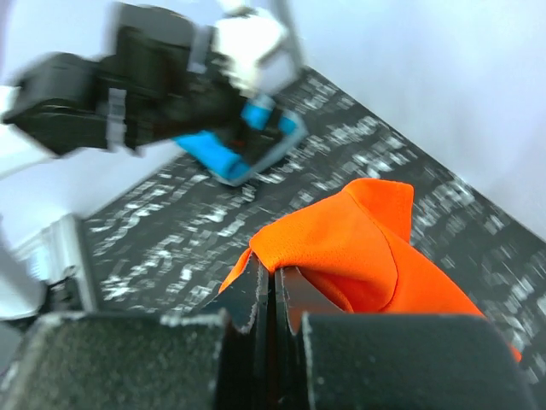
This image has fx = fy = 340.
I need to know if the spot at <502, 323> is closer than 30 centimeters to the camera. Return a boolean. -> False
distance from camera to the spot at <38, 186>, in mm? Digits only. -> 794
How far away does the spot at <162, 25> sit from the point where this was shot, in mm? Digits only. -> 265
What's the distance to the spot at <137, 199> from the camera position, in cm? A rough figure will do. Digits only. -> 83
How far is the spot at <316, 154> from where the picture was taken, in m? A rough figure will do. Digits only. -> 0.73
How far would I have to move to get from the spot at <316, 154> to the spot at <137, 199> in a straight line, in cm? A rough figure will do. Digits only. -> 45
